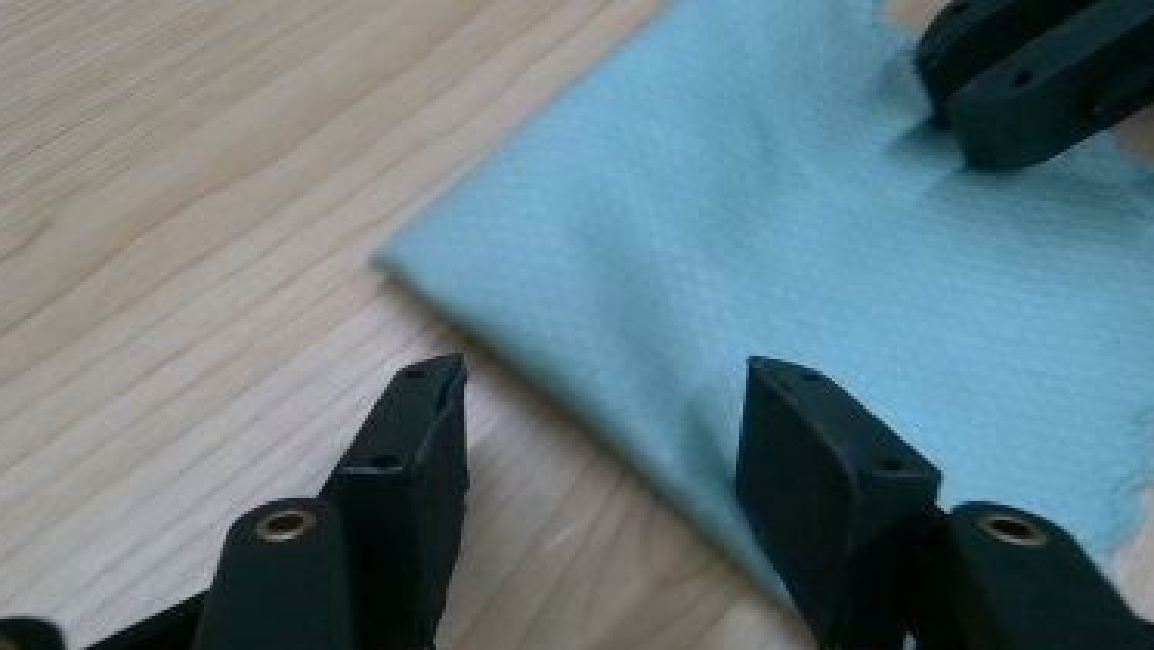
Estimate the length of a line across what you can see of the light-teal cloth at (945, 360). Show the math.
True span ≈ 12.7 cm
Edges: (595, 68), (1139, 522)
Apparent span = √((1139 - 595)² + (522 - 68)²) = 709 px
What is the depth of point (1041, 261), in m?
0.133
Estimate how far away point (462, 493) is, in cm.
10.4
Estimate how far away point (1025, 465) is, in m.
0.114
